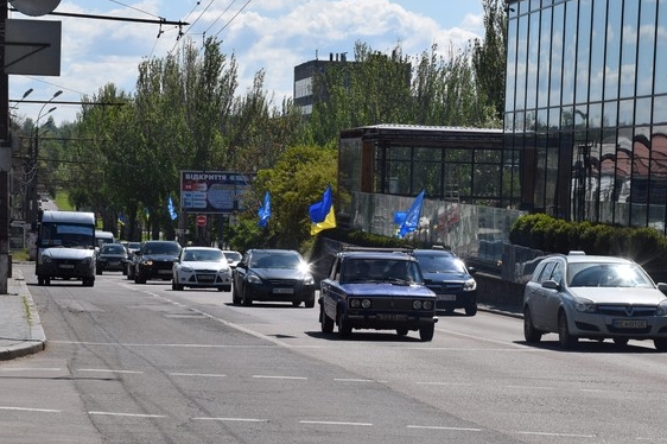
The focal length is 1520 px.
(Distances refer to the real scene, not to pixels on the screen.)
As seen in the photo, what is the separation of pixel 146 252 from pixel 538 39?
1786 cm

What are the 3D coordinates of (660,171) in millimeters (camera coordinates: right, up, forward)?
(10126, 1566, 46797)

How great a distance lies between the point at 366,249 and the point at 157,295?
16828 mm

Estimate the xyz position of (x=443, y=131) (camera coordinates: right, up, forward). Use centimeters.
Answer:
(514, 425, 7105)

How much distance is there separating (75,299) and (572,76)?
77.9 feet

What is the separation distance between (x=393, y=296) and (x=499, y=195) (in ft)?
142

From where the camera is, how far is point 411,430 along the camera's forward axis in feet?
42.8

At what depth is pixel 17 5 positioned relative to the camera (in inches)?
861

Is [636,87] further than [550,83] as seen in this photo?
No

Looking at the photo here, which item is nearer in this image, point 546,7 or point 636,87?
point 636,87

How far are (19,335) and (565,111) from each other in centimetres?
3733

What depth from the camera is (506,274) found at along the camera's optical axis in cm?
4499

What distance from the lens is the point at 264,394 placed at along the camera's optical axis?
15.8 meters

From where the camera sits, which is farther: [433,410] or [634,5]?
[634,5]

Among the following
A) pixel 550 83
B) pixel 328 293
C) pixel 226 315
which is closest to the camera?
pixel 328 293

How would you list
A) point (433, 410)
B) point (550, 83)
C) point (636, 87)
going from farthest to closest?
1. point (550, 83)
2. point (636, 87)
3. point (433, 410)

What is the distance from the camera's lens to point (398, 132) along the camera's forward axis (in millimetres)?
72117

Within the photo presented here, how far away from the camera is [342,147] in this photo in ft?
257

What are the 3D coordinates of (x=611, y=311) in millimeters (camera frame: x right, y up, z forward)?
(4572, -1471, 24802)

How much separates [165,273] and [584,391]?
4424 cm

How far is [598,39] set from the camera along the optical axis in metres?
53.3

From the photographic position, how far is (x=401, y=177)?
72.9m

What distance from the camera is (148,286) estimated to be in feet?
179
